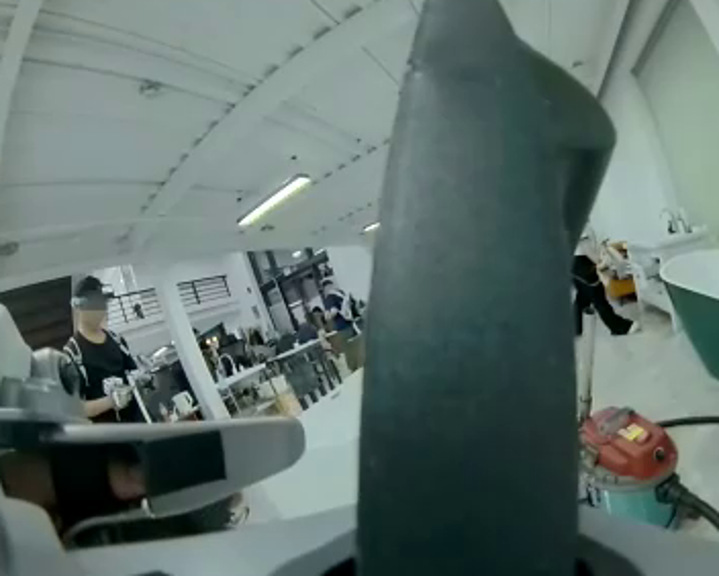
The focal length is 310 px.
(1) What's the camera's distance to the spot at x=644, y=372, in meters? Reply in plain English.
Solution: Roughly 1.38 m.
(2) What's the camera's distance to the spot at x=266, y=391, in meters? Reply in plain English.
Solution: Roughly 4.57 m.
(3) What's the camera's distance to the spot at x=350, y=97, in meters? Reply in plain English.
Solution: Roughly 2.78 m.
